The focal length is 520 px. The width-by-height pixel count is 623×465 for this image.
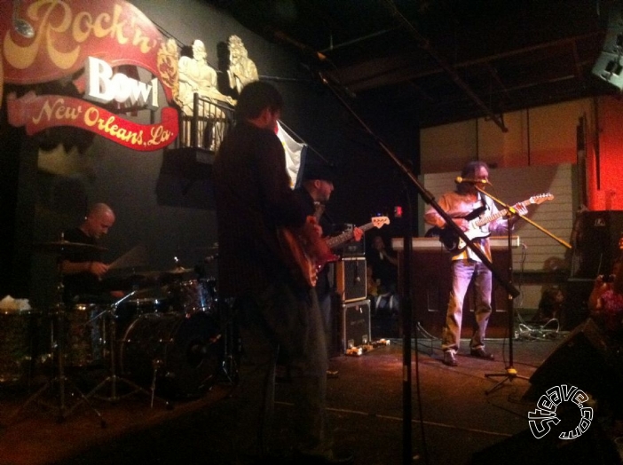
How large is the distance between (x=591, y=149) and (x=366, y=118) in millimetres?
4234

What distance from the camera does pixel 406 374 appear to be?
2.30 metres

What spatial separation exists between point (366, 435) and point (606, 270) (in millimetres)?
5611

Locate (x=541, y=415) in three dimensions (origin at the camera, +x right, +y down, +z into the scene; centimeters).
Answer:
(119, 95, 271)

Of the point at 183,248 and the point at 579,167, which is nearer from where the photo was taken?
the point at 183,248

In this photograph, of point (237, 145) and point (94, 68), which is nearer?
point (237, 145)

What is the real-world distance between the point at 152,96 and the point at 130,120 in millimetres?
345

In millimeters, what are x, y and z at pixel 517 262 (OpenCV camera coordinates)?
(3889, 560, 9875)

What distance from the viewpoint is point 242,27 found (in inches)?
298

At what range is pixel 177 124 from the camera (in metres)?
5.70

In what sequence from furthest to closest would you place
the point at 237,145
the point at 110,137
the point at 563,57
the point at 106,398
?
1. the point at 563,57
2. the point at 110,137
3. the point at 106,398
4. the point at 237,145

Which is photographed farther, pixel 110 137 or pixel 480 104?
pixel 480 104

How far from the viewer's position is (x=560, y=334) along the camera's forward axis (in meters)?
7.36

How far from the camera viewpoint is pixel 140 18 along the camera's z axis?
5.22 m

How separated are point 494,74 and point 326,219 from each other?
489 centimetres

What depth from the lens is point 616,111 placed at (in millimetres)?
9625

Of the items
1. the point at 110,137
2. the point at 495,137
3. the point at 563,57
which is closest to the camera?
the point at 110,137

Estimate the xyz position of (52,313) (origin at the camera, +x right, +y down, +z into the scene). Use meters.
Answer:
(-1.86, 0.58, 3.76)

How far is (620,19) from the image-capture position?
17.2 feet

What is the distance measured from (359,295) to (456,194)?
5.65 feet

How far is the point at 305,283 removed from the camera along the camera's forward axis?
2412mm

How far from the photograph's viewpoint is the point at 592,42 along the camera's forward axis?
316 inches

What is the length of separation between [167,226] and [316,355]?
4.09 m
